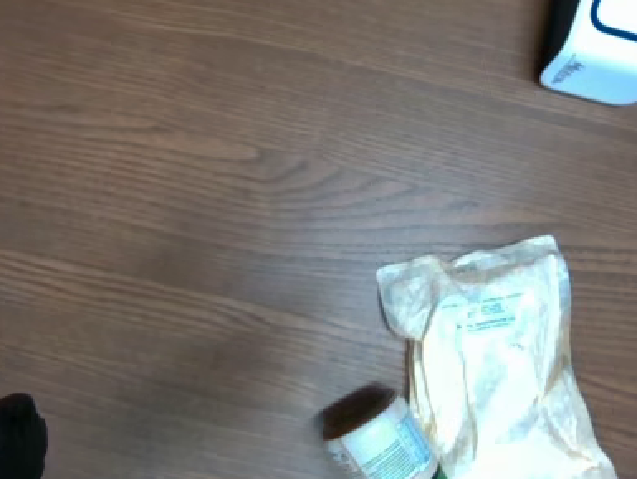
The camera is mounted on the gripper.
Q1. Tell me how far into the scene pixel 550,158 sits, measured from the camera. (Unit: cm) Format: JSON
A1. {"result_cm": 46}

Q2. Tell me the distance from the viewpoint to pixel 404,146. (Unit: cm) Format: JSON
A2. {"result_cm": 45}

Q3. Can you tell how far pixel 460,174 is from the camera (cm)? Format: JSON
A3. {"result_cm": 45}

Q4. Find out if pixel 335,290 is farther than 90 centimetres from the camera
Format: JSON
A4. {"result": false}

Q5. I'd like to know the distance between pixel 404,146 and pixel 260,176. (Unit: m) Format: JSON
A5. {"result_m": 0.12}

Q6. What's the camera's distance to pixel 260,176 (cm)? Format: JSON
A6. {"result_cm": 44}

